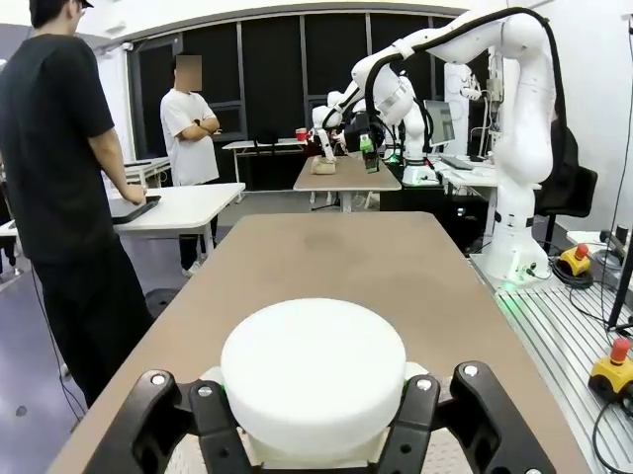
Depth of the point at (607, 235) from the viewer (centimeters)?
90.9 centimeters

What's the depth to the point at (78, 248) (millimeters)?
883 millimeters

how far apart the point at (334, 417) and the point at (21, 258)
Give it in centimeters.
481.9 centimeters

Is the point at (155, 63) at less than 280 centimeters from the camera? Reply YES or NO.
NO

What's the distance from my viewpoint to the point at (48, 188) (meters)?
0.792 meters

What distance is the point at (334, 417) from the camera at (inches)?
3.1 inches

